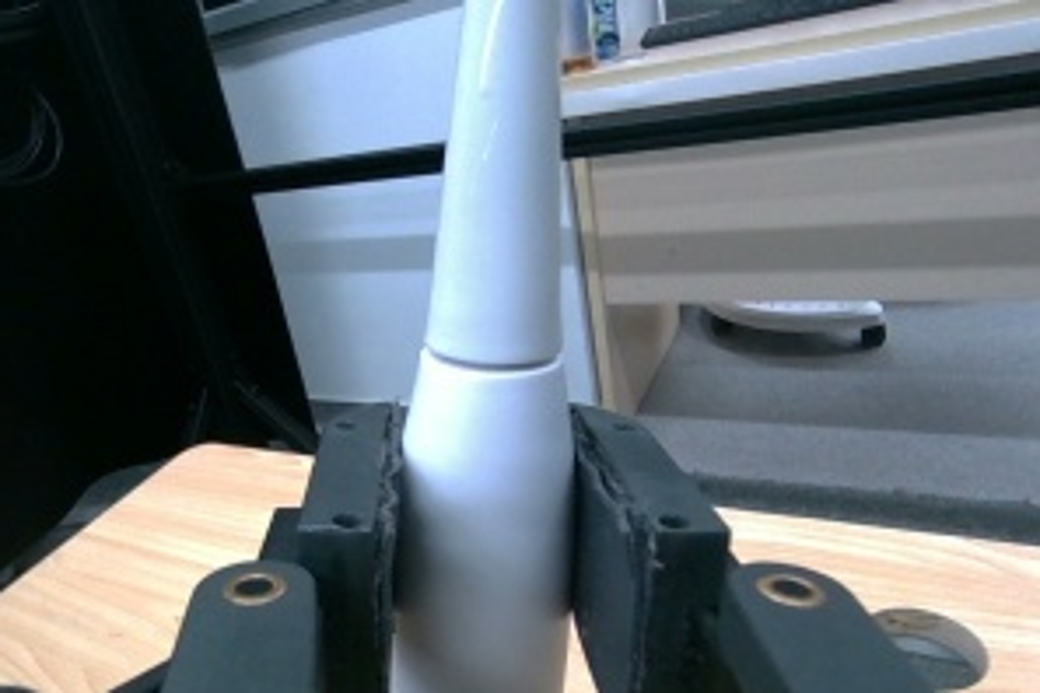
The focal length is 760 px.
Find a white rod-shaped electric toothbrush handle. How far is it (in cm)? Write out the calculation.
Pixel: (484, 442)
Edges: (406, 417), (567, 423)
Apparent span = √((567 - 406)² + (423 - 417)²) = 161 px
Actual span ≈ 1.9 cm
Distance from the camera = focal length · actual span / apparent span = 760 · 1.9 / 161 = 9.0 cm
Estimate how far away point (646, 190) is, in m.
1.30
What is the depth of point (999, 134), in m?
1.04
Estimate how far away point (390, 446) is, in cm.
9.5
